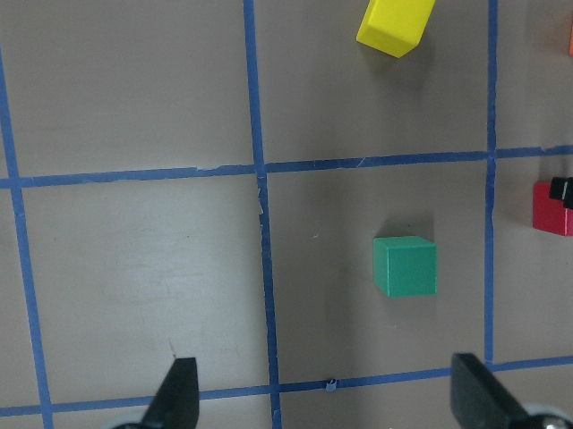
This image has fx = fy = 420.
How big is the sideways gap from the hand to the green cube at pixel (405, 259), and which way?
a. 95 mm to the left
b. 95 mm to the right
b
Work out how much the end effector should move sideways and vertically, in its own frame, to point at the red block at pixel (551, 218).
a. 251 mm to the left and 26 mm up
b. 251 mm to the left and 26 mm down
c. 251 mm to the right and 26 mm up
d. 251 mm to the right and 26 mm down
c
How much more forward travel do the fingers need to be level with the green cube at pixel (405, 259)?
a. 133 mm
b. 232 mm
b
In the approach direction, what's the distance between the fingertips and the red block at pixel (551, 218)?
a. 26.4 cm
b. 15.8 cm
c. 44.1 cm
a
